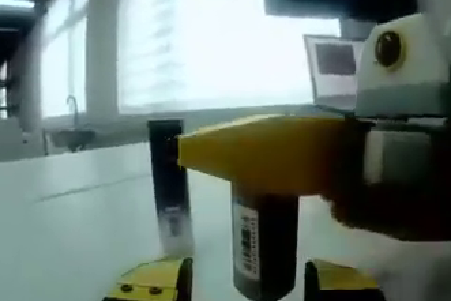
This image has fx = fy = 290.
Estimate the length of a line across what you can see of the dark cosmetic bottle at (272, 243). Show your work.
True size ≈ 2.6 cm
Edge pixels: (233, 243), (296, 243)
Size in the image = 296 - 233 = 63 px
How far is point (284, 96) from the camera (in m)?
1.365
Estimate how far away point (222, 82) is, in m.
1.564
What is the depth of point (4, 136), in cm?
126.6
